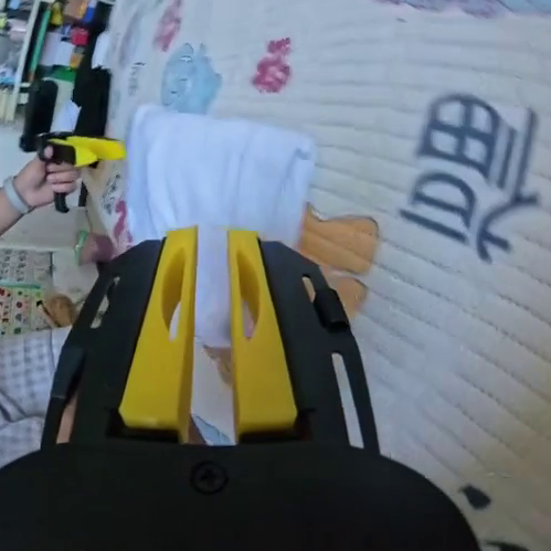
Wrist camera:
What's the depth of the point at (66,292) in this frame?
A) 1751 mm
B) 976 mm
A) 1751 mm
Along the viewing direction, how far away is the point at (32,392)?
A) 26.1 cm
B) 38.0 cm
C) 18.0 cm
B) 38.0 cm
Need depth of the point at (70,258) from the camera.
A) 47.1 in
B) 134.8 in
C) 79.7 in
C) 79.7 in
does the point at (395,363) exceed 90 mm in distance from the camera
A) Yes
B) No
A) Yes
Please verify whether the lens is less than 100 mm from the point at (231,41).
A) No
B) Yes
A) No
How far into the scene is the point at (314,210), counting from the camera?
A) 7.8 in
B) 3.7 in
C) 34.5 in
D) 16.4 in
A) 7.8 in
